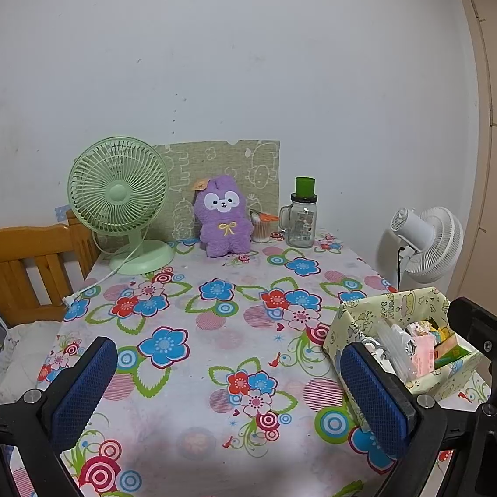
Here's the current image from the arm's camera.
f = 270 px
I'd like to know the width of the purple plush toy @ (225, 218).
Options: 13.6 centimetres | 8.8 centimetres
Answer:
13.6 centimetres
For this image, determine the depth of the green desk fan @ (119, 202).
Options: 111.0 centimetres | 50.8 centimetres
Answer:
50.8 centimetres
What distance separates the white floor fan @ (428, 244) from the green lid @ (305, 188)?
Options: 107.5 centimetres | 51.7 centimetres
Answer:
51.7 centimetres
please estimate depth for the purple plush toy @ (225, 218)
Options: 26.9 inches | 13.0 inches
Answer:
26.9 inches
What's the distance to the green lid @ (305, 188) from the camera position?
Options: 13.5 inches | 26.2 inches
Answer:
26.2 inches
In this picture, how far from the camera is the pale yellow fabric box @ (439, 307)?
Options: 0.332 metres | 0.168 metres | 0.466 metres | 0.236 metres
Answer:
0.332 metres
